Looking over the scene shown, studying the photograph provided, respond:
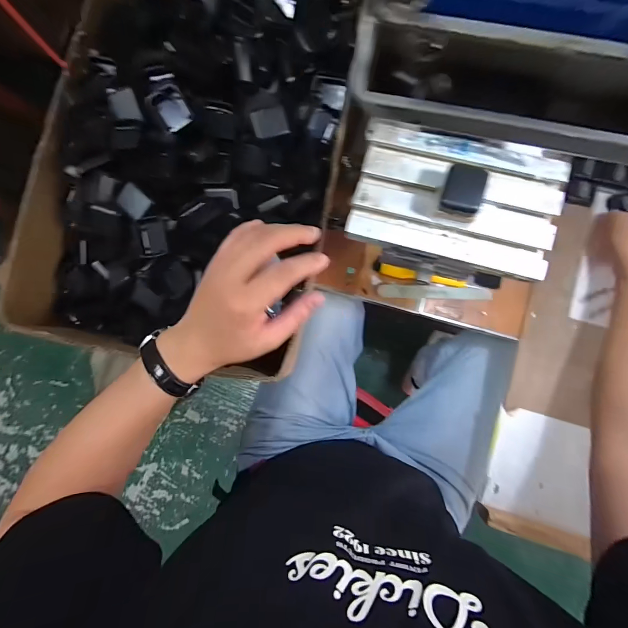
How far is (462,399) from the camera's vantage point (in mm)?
601

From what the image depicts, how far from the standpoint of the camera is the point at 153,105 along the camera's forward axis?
0.394 m

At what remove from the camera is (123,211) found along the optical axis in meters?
0.396

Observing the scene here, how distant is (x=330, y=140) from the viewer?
445 mm

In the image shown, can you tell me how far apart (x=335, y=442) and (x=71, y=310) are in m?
0.479

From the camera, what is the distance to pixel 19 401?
1275 millimetres

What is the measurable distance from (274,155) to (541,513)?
0.626m

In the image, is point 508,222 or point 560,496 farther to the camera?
point 560,496

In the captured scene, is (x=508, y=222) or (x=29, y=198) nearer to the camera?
(x=508, y=222)

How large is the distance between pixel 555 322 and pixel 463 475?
0.956ft

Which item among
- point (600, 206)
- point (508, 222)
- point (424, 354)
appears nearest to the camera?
point (508, 222)

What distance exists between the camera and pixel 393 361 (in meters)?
1.249

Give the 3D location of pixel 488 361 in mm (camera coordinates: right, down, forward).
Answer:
(317, 87, 606)

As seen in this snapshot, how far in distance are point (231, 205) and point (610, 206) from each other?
580 millimetres

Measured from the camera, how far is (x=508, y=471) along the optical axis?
1.609 ft

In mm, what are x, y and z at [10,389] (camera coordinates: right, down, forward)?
(-1163, 288, 1276)

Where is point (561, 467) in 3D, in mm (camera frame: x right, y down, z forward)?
(354, 219, 475)

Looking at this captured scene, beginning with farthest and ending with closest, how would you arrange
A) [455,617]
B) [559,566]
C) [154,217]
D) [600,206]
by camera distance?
1. [600,206]
2. [559,566]
3. [154,217]
4. [455,617]

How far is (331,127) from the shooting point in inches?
17.58

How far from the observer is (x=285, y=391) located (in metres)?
0.558

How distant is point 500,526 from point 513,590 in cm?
21.8

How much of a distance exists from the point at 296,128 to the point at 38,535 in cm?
49.1
